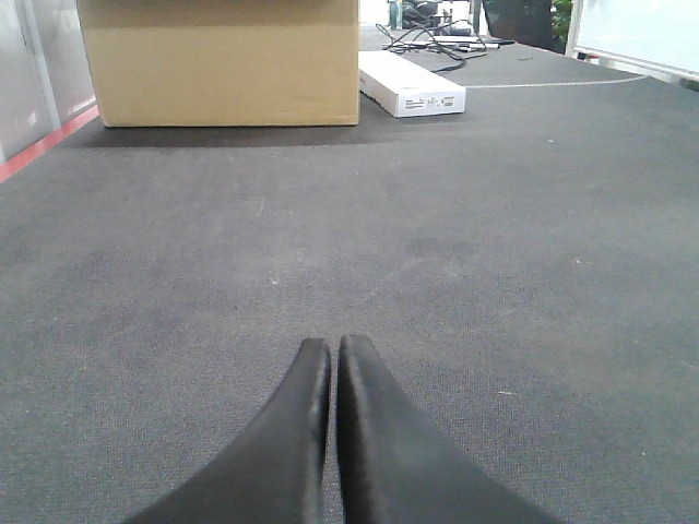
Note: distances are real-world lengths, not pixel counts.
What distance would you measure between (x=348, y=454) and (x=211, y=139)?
28.45 inches

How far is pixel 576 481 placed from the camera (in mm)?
284

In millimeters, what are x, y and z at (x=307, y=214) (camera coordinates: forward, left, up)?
(613, 36, 27)

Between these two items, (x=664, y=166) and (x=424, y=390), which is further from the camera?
(x=664, y=166)

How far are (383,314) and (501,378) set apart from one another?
0.104 m

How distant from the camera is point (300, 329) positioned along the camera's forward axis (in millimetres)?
407

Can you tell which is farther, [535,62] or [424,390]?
[535,62]

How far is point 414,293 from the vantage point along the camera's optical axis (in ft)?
1.482

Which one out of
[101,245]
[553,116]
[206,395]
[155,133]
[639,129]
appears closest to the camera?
[206,395]

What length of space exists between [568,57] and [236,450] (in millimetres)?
1851

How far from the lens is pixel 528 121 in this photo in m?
0.976

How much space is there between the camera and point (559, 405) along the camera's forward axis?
0.332 metres

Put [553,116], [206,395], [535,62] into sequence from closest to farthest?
[206,395] < [553,116] < [535,62]

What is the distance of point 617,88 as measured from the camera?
1.225 metres

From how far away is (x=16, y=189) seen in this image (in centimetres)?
70.7

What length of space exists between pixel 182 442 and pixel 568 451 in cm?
21.6

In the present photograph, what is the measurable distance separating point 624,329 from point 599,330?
0.062 feet

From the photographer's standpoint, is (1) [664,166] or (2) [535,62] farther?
(2) [535,62]

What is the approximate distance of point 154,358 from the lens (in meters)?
0.378

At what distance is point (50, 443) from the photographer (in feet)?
1.018

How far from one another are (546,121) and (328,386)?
98.5 cm

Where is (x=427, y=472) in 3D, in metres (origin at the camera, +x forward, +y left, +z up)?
(0.070, -0.011, -0.030)

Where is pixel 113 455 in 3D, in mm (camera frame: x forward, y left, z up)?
(302, 126, -121)
